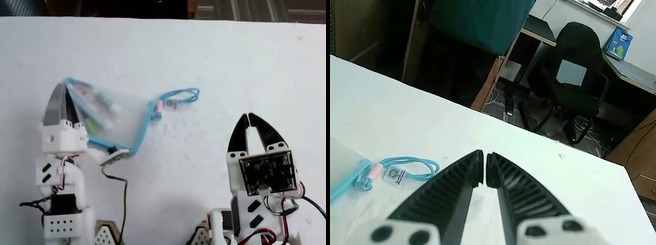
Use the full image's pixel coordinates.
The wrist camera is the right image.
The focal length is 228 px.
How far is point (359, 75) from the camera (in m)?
0.536
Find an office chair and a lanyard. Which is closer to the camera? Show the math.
Office chair: pixel (578, 43), depth ≈ 224.1 cm
Lanyard: pixel (416, 176), depth ≈ 39.5 cm
Compare the depths: 39.5 < 224.1
Closer to the camera: lanyard
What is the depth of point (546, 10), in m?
2.395
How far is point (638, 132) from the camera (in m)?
2.064
